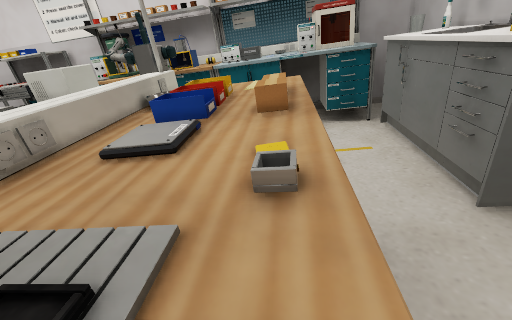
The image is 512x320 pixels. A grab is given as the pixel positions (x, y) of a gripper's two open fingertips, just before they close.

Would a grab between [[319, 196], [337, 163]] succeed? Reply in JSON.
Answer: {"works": false, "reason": "misses"}

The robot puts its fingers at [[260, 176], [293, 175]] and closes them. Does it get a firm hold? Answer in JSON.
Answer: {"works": false, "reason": "too_narrow"}

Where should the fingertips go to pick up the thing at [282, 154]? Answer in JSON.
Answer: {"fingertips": [[249, 177], [304, 174]]}

